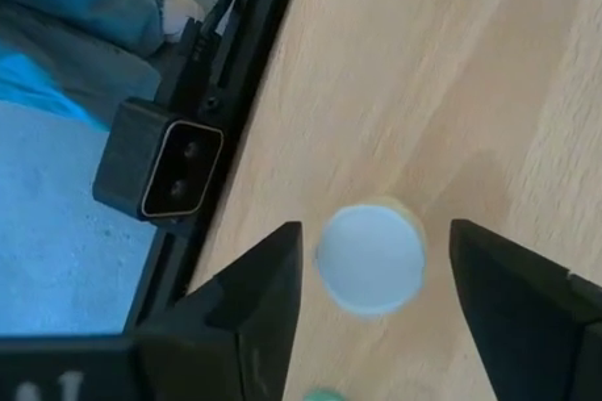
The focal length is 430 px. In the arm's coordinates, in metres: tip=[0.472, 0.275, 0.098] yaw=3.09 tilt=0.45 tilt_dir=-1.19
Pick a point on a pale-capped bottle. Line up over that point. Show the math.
Pale-capped bottle: at (371, 259)
Spot straight below the gripper: (382, 242)
Gap right in the picture ≈ -0.002 m
Gap up in the picture ≈ -0.004 m
Picture right, in the arm's axes = (cos(yaw), sin(yaw)) = (cos(3.09), sin(3.09)) = (-0.999, 0.052)
Picture up, in the arm's axes = (-sin(yaw), cos(yaw)) = (-0.052, -0.999)
Move = gap right × picture right + gap up × picture up = -0.002 × (-0.999, 0.052) + (-0.004) × (-0.052, -0.999) = (0.002, 0.004) m
Goal = tip + move = (0.472, 0.275) + (0.002, 0.004) = (0.474, 0.279) m
Length of the move = √(0.002² + 0.004²) = 0.004 m
Lined up before the move (within 0.02 m)? 0.004 < 0.02, so yes
